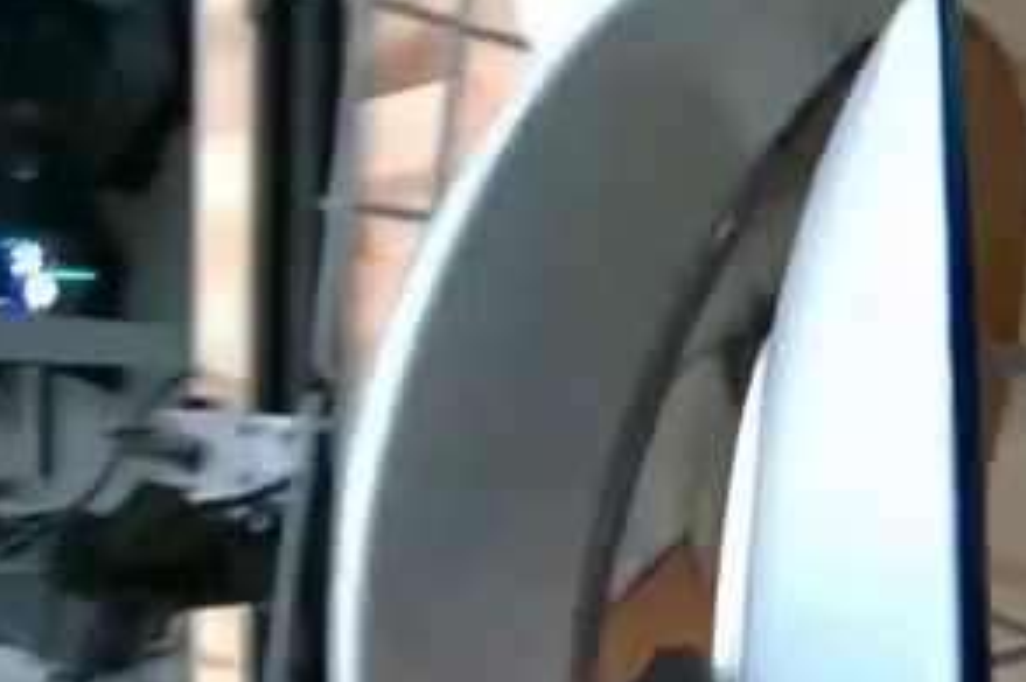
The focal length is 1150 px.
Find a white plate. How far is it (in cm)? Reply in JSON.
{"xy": [541, 323], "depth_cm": 19.7}
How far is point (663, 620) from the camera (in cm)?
21.2
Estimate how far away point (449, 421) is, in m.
0.192
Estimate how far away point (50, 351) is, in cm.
208.2
